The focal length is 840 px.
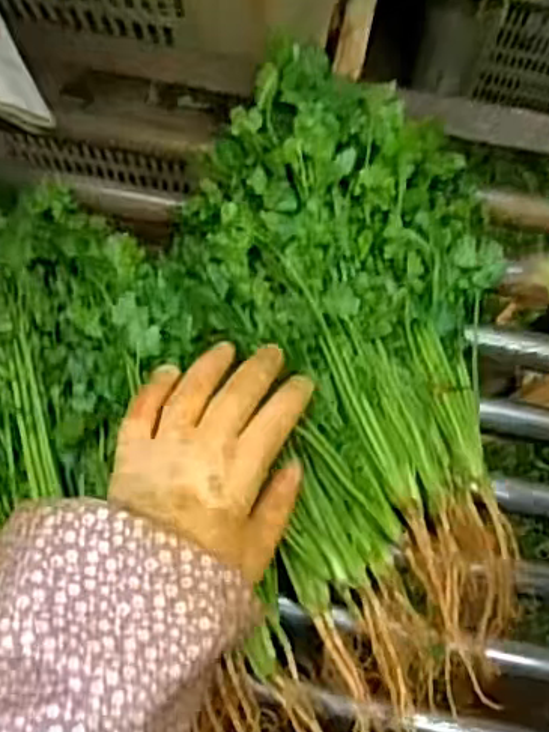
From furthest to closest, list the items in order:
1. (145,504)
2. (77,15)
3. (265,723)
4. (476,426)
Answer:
1. (77,15)
2. (476,426)
3. (265,723)
4. (145,504)

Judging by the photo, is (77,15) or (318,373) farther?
(77,15)

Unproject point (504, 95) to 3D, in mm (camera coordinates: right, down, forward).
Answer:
(359, -421, 1351)

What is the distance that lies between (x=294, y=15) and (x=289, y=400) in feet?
0.981

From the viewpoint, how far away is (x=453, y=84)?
4.441ft

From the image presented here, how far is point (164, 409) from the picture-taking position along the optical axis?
414 mm

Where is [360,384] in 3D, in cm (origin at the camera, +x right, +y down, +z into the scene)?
(4.9, 1.1, 48.1)

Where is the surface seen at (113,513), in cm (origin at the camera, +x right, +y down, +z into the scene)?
(-7.0, 6.4, 36.0)

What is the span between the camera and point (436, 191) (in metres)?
0.553

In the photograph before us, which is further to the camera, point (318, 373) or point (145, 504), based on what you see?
point (318, 373)

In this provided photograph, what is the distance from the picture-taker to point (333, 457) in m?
0.475

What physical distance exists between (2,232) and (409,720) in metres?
0.356

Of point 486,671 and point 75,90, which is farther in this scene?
point 75,90

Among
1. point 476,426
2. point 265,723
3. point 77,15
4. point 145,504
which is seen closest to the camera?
point 145,504

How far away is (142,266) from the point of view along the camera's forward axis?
0.509 m

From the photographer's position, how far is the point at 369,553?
475 millimetres

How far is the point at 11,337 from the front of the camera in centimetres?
46.1

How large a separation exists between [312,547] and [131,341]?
155 mm

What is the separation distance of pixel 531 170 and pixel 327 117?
1.035 meters

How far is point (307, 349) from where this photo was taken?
47.8cm

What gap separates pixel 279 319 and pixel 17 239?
15.7 centimetres

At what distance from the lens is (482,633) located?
476 millimetres

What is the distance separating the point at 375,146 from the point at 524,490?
9.12 inches
